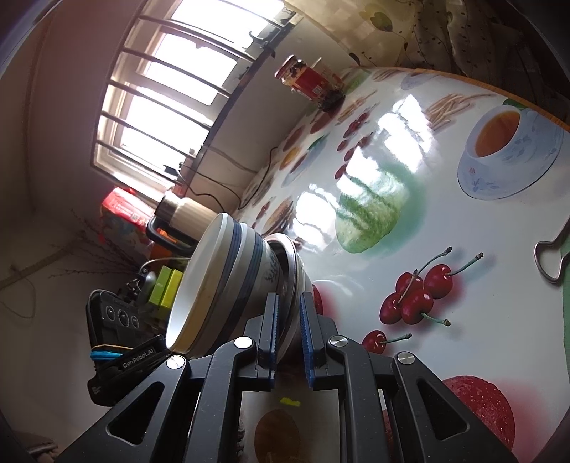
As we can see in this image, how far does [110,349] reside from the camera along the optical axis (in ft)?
0.472

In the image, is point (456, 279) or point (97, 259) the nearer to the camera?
point (456, 279)

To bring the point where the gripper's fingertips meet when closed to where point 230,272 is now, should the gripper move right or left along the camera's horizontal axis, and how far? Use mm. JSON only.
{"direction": "left", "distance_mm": 31}

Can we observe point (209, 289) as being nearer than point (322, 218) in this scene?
Yes

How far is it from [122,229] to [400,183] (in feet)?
3.247

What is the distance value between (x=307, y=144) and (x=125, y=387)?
462mm

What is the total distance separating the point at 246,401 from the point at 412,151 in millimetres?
282

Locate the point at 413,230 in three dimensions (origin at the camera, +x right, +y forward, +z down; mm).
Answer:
(82, 123, -7)

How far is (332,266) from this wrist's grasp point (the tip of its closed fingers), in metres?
0.064

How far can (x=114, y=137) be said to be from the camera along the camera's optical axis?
0.718m

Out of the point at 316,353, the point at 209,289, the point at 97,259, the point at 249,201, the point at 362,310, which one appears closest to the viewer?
the point at 316,353

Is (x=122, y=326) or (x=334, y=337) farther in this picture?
(x=122, y=326)

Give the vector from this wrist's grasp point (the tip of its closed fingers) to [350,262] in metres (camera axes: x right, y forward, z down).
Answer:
(0.049, 0.033, -0.021)

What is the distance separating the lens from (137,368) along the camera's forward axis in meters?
0.128

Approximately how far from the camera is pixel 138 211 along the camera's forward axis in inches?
30.53

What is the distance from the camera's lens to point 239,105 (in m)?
0.586

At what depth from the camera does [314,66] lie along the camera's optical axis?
36.0 centimetres

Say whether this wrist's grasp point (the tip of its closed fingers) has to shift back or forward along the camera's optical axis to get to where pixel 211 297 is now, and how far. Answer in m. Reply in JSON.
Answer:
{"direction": "back", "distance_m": 0.021}

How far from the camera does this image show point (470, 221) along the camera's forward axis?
87mm

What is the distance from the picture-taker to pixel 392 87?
0.211 meters

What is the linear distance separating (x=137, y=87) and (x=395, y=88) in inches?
35.56

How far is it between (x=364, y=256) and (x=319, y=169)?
0.584ft

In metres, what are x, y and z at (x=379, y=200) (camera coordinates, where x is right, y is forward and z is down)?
(0.076, 0.162, -0.033)

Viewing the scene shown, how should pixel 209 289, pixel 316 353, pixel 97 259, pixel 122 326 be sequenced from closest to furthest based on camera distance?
pixel 316 353
pixel 209 289
pixel 122 326
pixel 97 259

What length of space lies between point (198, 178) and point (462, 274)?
854 mm

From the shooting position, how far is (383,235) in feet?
0.475

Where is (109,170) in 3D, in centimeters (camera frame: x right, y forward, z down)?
(-83.1, 75.0, -33.9)
